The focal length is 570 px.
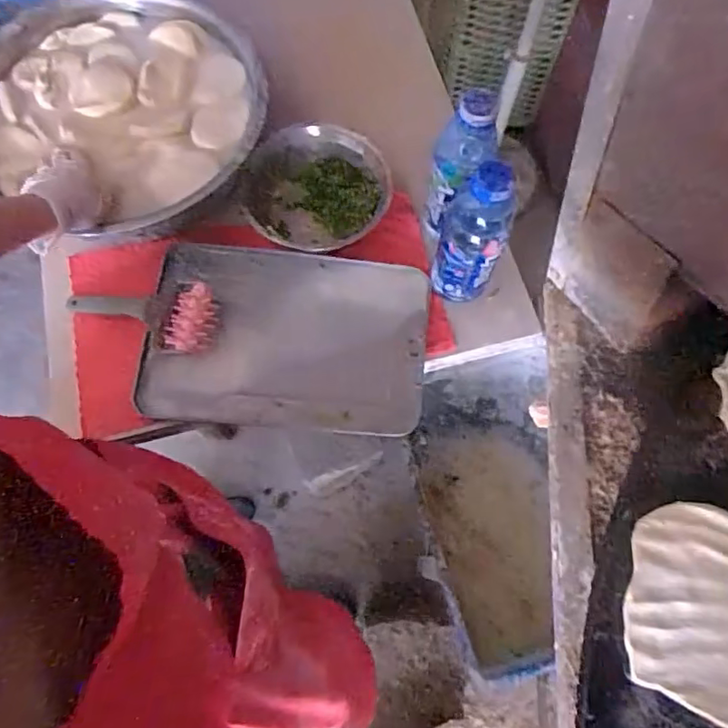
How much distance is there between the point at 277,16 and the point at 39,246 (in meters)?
1.140

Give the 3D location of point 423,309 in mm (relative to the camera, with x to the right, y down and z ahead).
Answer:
(73, -68, 705)

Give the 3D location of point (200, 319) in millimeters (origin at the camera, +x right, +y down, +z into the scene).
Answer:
(-191, -52, 666)

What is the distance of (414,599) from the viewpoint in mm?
1195

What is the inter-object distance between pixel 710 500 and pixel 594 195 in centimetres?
26.8

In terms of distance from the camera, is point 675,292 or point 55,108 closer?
point 675,292

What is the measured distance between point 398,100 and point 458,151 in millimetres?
1029

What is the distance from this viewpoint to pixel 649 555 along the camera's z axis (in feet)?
1.514

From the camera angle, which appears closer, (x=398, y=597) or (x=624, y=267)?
(x=624, y=267)

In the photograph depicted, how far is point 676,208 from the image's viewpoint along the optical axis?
1.333 feet

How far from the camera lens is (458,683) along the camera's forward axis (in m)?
1.060

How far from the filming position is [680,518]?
46.6 cm

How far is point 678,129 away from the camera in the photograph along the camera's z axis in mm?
360

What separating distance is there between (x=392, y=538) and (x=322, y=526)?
0.166m

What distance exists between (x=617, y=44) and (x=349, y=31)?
126.6 cm

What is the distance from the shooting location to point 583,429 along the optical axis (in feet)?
1.892

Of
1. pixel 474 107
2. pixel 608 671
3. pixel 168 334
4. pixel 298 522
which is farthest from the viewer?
pixel 298 522

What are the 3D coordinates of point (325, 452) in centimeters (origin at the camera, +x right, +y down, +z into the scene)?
(-8.2, 18.8, 121.4)

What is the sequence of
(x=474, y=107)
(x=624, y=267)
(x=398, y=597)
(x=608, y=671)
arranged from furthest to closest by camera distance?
1. (x=398, y=597)
2. (x=474, y=107)
3. (x=624, y=267)
4. (x=608, y=671)

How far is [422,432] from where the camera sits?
93.2 centimetres

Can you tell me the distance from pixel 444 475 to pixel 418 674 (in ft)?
1.448

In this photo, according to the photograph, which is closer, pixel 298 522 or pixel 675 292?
pixel 675 292

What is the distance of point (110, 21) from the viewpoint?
0.764m
